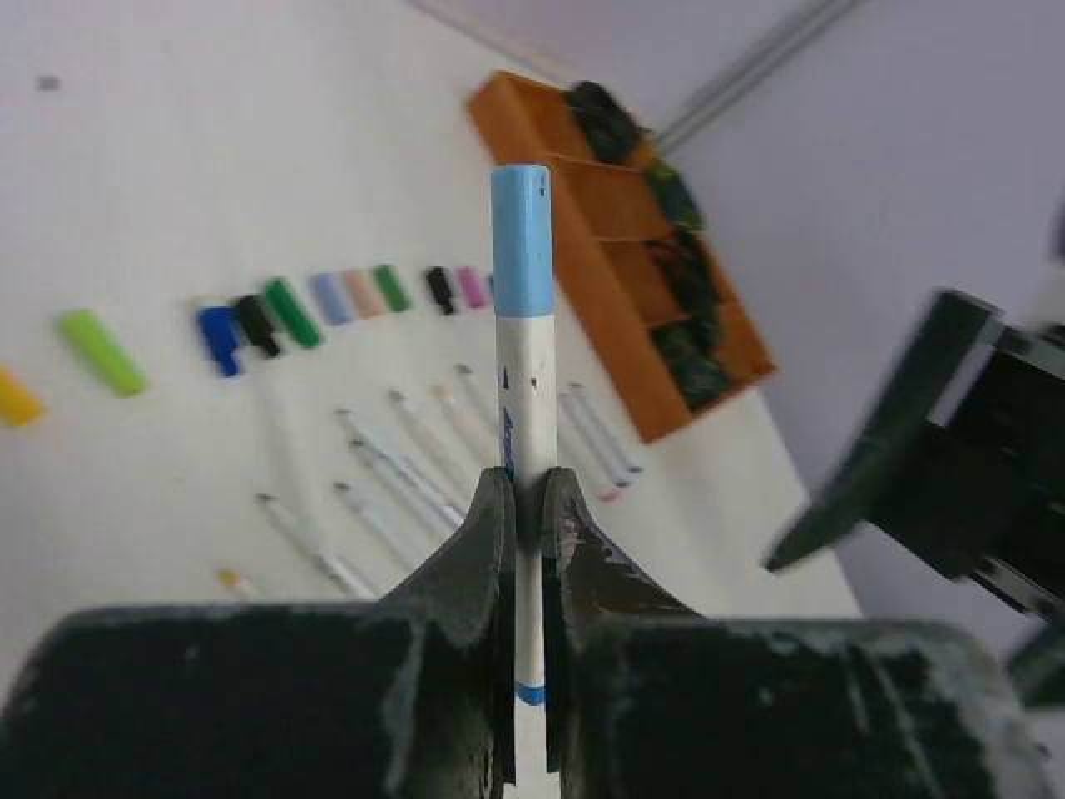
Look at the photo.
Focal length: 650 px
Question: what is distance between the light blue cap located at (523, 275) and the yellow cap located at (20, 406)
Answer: approximately 22.0 cm

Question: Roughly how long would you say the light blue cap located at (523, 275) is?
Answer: approximately 3.0 cm

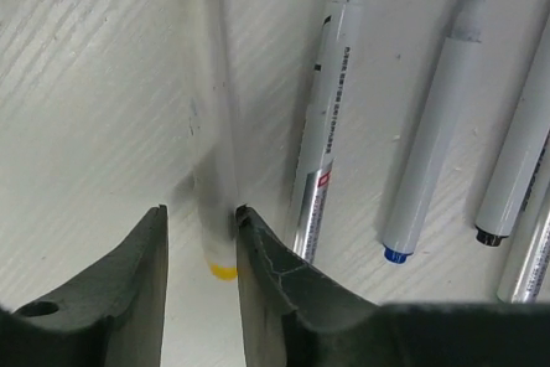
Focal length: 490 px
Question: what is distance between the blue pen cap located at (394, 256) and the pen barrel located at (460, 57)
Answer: approximately 6.4 cm

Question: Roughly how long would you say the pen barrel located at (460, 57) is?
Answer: approximately 6.6 cm

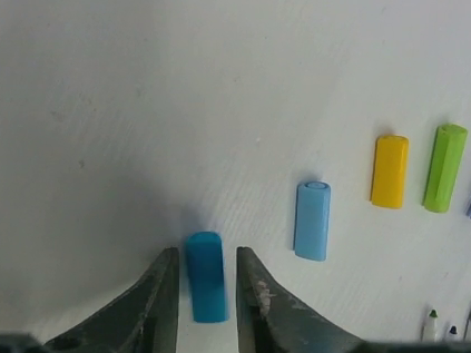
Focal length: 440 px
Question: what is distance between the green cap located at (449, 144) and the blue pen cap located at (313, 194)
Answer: approximately 8.0 cm

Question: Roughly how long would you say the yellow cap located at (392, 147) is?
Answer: approximately 3.0 cm

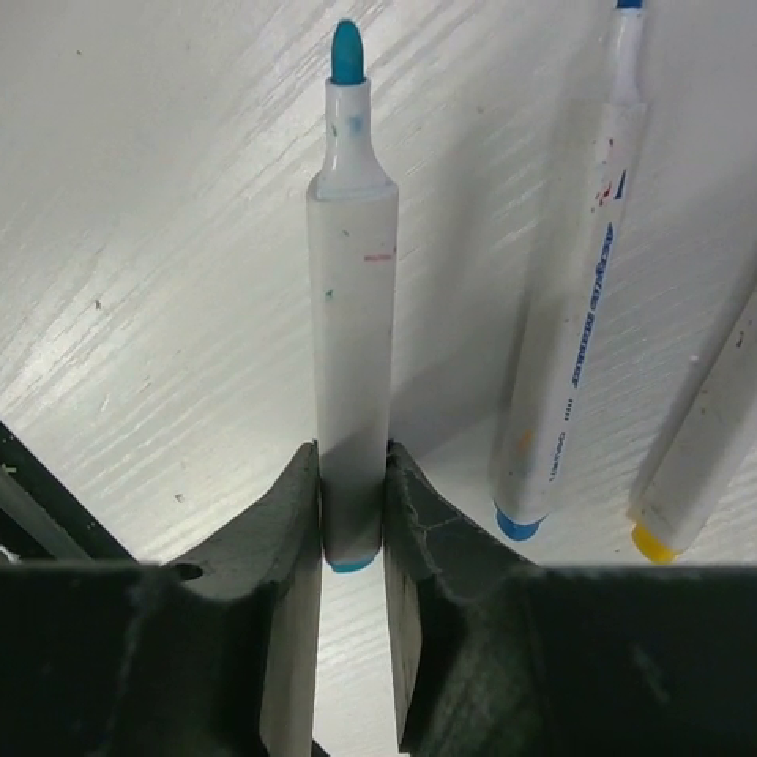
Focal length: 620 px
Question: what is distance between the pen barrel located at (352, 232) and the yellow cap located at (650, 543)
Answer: approximately 9.6 cm

